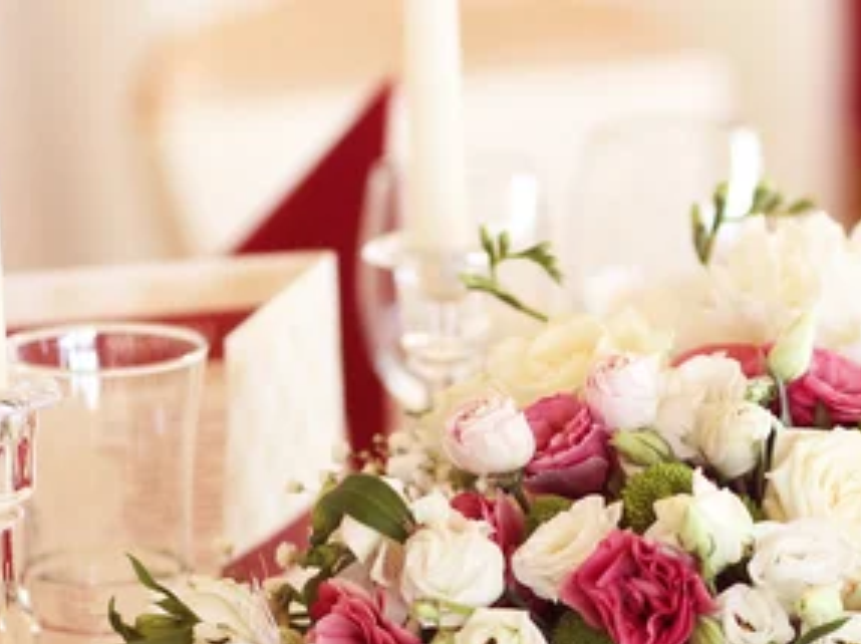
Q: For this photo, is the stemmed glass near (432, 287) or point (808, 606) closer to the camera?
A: point (808, 606)
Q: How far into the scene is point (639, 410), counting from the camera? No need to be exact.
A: about 97 cm
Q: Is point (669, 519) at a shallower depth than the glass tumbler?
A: yes
